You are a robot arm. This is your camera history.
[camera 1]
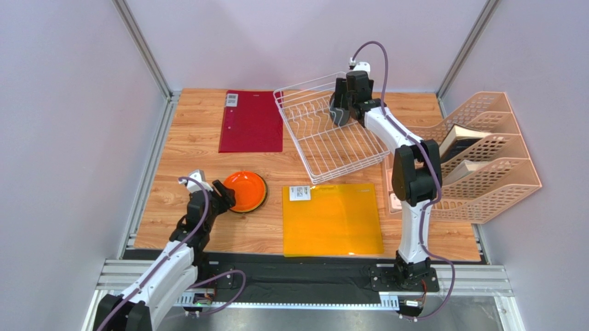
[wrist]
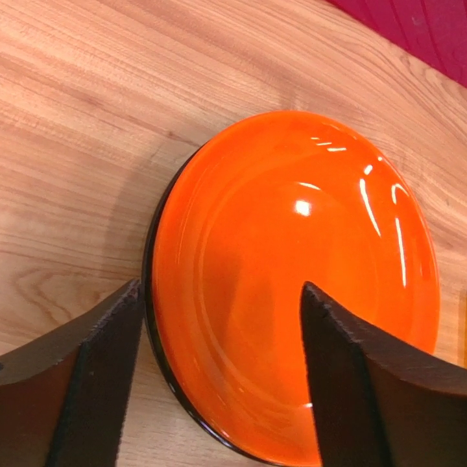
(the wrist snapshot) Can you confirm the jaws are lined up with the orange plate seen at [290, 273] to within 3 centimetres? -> no
